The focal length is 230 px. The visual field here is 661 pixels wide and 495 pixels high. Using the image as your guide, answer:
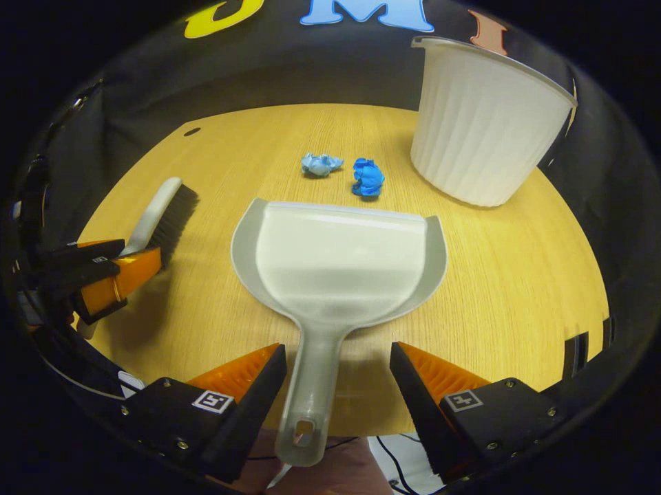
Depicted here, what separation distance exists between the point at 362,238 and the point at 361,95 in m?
0.510

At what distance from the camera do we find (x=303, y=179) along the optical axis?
0.965 ft

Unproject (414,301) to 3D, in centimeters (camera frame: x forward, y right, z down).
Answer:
(17.3, 7.2, 5.2)

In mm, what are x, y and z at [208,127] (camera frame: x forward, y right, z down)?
(459, -345, -384)

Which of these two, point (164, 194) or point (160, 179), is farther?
point (160, 179)

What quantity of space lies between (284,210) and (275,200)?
0.141 ft

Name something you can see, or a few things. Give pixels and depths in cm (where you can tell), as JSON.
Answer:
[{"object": "pale blue paper ball", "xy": [320, 164], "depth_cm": 27.4}, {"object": "broom", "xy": [165, 213]}, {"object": "deep blue paper ball", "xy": [367, 177], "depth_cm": 24.6}, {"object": "garbage bin", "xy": [484, 127], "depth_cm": 15.2}, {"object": "dustpan", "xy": [339, 257], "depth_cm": 21.7}]

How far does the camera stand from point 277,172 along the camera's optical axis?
1.005 ft

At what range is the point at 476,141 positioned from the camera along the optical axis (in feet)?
0.572

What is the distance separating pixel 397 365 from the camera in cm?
12.1

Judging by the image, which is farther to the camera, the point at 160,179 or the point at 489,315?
the point at 160,179

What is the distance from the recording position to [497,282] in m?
0.195

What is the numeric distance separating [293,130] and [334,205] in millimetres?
257

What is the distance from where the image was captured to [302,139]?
0.361 m

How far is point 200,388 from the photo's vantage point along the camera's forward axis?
67mm

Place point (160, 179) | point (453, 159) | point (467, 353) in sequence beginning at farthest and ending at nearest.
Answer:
point (160, 179) > point (453, 159) > point (467, 353)

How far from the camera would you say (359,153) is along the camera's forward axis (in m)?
0.327

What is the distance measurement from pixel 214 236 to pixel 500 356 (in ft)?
1.174
